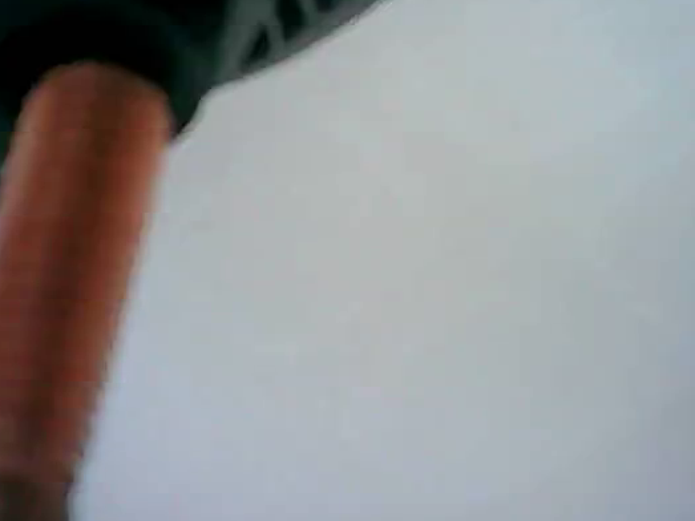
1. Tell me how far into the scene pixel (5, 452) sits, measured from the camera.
Approx. 4.7 centimetres.
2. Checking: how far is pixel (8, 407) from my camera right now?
Approx. 4.8 centimetres.
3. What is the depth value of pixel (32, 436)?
Approx. 4.8 centimetres.
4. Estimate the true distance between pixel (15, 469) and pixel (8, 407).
Approx. 0.5 centimetres.
